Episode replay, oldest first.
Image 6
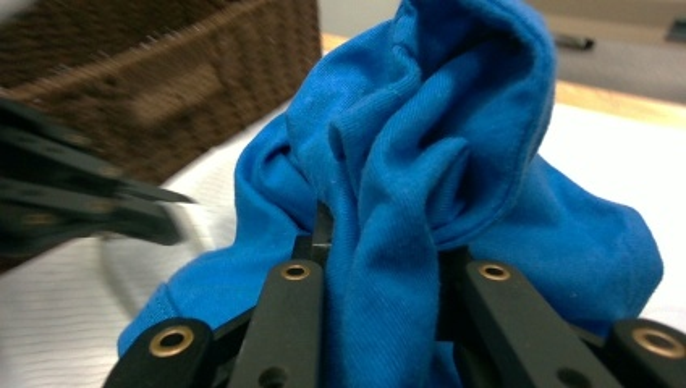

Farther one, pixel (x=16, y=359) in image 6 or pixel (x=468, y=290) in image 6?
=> I think pixel (x=16, y=359) in image 6.
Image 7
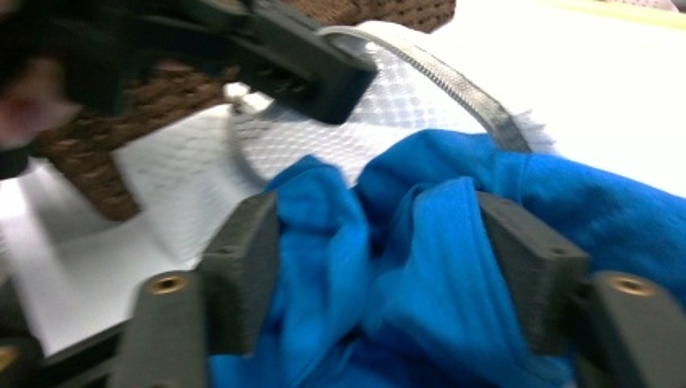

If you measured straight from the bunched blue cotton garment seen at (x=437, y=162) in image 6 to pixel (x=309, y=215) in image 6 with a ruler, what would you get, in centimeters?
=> Best guess: 6.2 cm.
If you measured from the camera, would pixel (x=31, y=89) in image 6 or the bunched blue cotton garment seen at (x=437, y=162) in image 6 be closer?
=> The bunched blue cotton garment seen at (x=437, y=162) in image 6.
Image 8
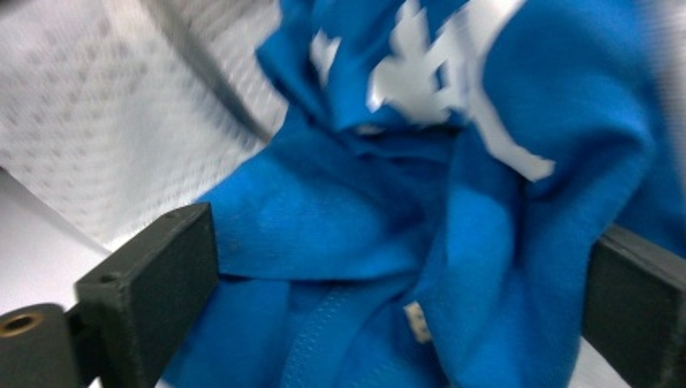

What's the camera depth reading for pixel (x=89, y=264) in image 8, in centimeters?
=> Depth: 13.8 cm.
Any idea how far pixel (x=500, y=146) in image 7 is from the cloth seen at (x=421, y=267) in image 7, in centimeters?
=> 4.1 cm or so.
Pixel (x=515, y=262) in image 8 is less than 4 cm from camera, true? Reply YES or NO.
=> NO.
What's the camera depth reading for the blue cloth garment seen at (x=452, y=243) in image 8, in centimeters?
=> Approximately 7.7 cm.
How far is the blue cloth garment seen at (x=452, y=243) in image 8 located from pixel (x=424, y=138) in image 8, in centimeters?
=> 3.7 cm
